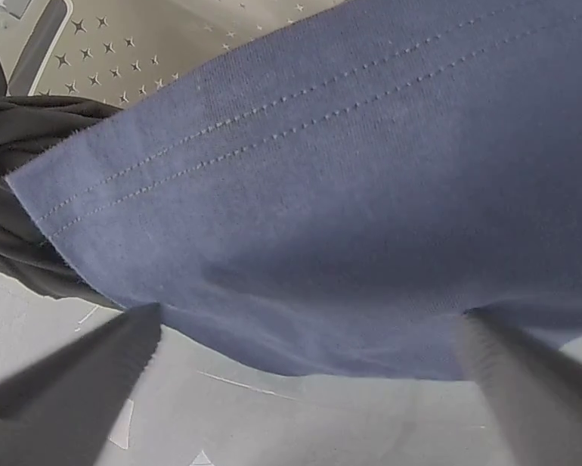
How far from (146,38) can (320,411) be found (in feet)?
1.492

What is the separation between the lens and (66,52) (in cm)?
31.5

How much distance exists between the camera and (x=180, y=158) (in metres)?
0.088

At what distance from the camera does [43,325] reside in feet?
2.155

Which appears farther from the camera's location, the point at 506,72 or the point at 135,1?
the point at 135,1

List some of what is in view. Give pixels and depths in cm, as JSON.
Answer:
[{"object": "blue garment", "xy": [388, 163], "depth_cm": 7.8}]

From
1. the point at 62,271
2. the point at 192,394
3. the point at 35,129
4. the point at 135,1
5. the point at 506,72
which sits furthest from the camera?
the point at 192,394

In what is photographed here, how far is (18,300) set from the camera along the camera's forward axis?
703 millimetres

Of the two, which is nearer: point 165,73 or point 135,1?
point 135,1

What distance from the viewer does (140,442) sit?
0.528m

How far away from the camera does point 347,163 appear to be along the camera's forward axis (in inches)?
3.15

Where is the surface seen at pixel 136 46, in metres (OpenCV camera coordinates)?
(-0.173, -0.194, 0.377)

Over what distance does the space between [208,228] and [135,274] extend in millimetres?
33

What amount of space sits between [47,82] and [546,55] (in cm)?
37.8

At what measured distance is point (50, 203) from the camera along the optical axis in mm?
108

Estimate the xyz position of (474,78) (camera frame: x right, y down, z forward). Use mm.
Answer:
(36, -28, 68)

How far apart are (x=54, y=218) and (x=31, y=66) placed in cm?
27.8

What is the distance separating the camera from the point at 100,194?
0.329 feet
